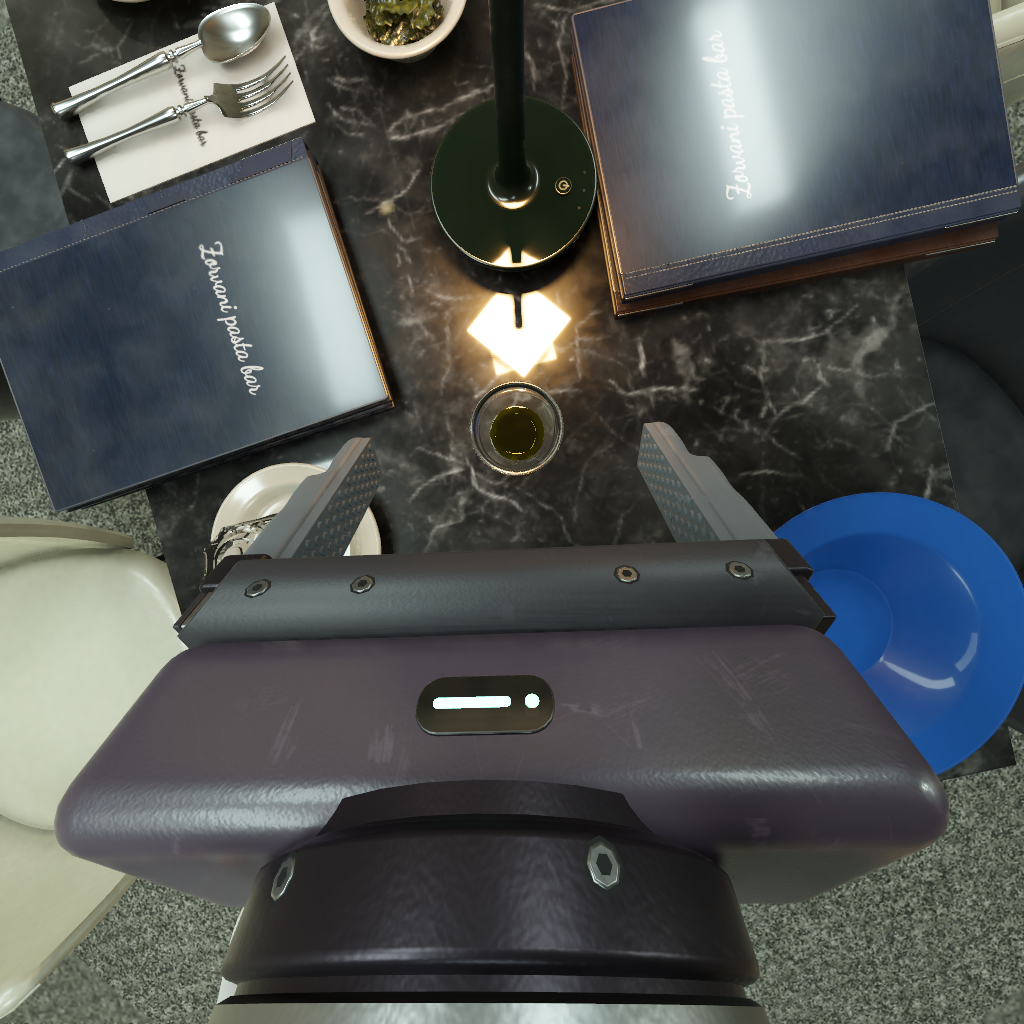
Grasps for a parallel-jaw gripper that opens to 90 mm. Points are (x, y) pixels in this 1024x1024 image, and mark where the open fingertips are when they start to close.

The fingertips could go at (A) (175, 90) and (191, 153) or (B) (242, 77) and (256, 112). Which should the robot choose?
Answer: A

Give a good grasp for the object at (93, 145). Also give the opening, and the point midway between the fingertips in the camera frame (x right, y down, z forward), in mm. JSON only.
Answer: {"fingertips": [[177, 94], [204, 143]], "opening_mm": 49, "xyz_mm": [-283, -346, 336]}

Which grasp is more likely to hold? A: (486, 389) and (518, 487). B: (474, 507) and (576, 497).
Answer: A

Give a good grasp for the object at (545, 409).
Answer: [[466, 441], [567, 428]]

